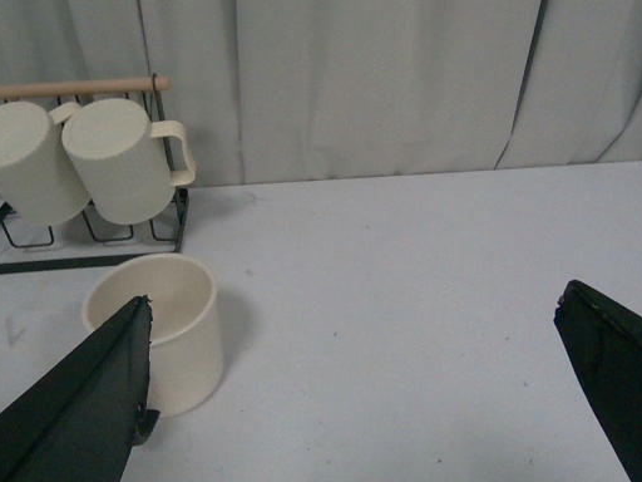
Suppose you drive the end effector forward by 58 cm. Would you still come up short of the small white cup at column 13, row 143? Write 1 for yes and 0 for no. 0
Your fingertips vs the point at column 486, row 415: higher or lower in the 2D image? The fingertips are higher in the 2D image.
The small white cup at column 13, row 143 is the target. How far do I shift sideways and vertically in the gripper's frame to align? It's 25.0 cm left and 11.1 cm down in the gripper's frame.
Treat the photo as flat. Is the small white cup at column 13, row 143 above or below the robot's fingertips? In the photo, the small white cup at column 13, row 143 is above the robot's fingertips.
